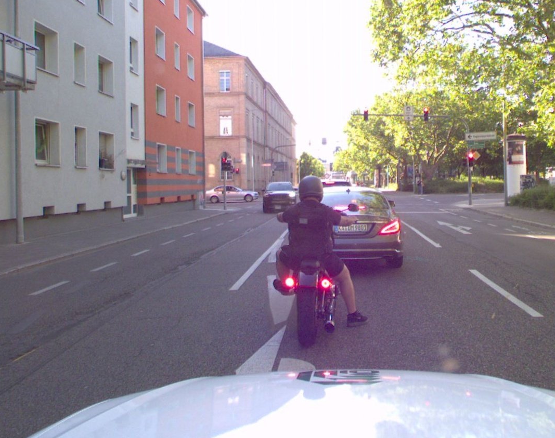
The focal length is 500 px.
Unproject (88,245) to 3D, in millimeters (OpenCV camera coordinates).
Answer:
(-4833, 624, 13889)

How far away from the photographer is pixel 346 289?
5398mm

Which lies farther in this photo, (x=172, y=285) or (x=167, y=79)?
(x=167, y=79)

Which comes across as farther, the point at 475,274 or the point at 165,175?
the point at 165,175

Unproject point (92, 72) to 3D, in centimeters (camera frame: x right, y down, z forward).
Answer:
(-633, -510, 1804)

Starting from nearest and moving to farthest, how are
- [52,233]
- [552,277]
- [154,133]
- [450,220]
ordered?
[552,277]
[52,233]
[450,220]
[154,133]

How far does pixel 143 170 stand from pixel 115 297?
1622 centimetres

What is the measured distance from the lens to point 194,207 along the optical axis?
3082 centimetres

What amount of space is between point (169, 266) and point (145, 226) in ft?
30.6

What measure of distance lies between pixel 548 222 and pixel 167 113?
18148mm

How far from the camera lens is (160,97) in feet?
83.0

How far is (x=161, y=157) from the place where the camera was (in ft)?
83.8

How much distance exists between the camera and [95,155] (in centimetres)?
1840

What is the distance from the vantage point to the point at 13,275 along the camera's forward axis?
10062mm

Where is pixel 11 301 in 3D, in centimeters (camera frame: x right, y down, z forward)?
(-369, 110, 769)

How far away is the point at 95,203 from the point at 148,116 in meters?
6.19

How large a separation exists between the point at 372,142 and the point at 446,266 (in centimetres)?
6828

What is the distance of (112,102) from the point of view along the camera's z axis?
1960 cm

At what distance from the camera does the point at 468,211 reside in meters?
24.5

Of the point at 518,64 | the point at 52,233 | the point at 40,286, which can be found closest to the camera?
the point at 40,286

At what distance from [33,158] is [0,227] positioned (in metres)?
2.09

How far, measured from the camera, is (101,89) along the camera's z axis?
64.3 feet

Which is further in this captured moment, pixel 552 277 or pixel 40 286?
pixel 40 286
